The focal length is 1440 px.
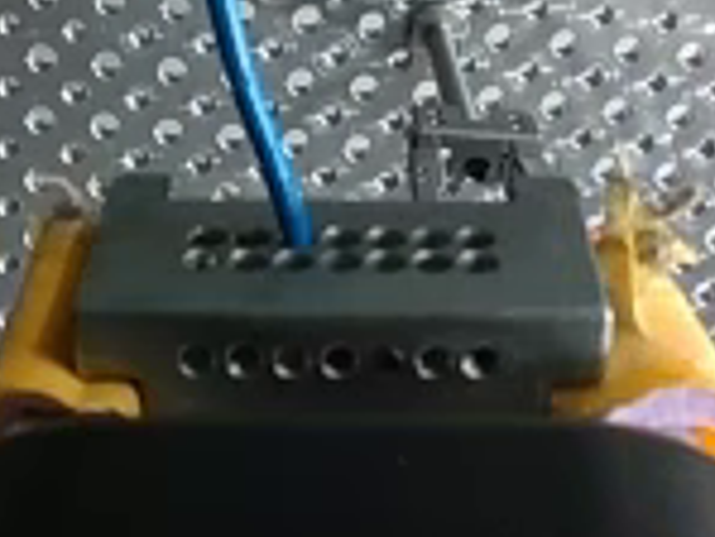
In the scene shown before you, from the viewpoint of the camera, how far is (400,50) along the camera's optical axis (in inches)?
18.28

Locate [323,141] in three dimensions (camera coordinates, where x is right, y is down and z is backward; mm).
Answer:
(-11, -42, -476)

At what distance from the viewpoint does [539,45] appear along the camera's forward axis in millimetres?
463

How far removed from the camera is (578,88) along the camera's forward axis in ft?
1.539

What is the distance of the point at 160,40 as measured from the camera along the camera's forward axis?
18.19 inches

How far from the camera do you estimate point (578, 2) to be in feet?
1.501

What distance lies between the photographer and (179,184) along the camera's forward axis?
483 millimetres

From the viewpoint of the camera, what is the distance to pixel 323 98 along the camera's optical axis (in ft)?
1.541

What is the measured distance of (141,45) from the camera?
463 millimetres
